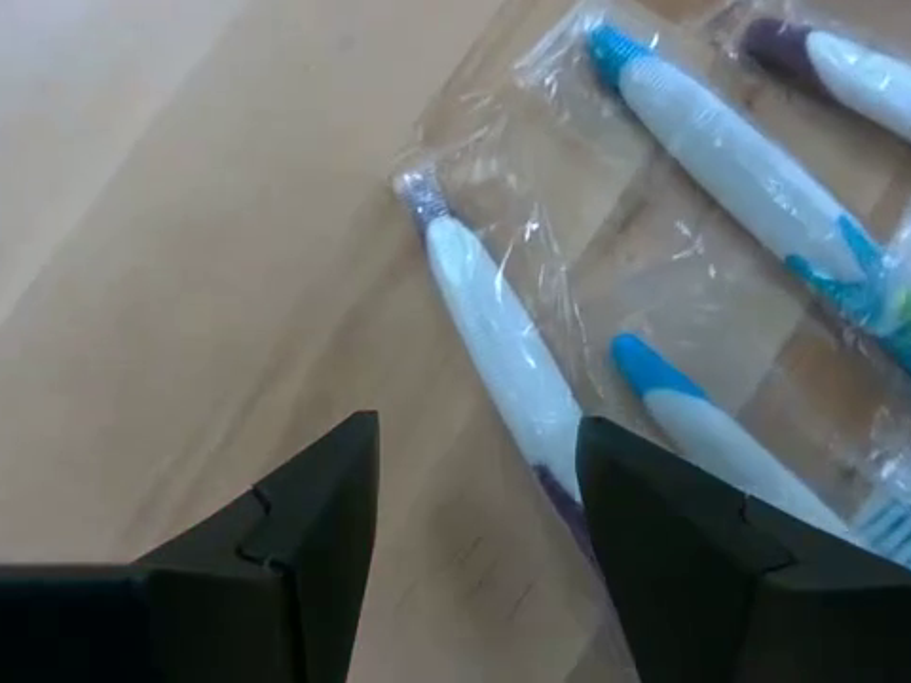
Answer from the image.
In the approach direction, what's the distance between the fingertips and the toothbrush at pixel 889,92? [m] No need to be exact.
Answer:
0.04 m.
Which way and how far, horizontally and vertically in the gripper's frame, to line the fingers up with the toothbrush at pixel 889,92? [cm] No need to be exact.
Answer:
Right: 9 cm and up: 6 cm.
